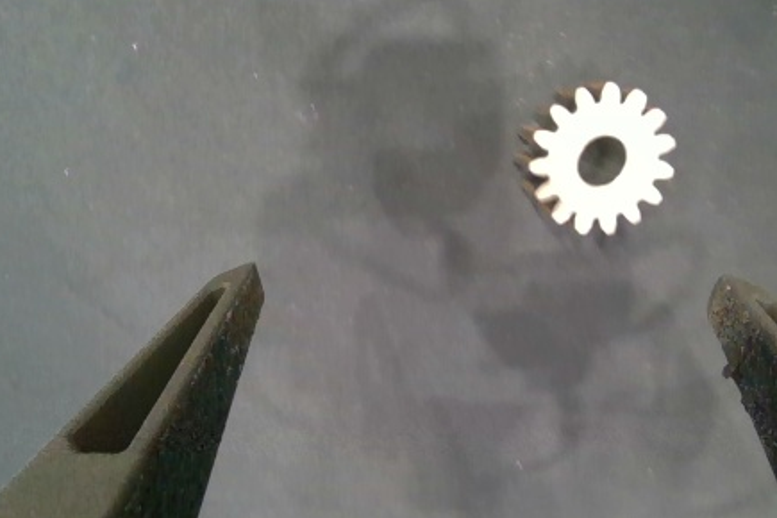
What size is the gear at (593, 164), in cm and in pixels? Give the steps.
Physical size ≈ 4.2 cm
Endpoints: (547, 208), (656, 107)
Size in the image = √((656 − 547)² + (208 − 107)²) = 149 px
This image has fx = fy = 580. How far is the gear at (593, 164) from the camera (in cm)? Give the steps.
Distance from the camera = focal length × physical size / size in the image = 580 × 4.2 / 149 = 16.3 cm
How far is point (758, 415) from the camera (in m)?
0.105
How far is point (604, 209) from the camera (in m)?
0.173
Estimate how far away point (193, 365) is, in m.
0.091
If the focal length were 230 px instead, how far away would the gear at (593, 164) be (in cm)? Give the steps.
Distance from the camera = focal length × physical size / size in the image = 230 × 4.2 / 149 = 6.5 cm
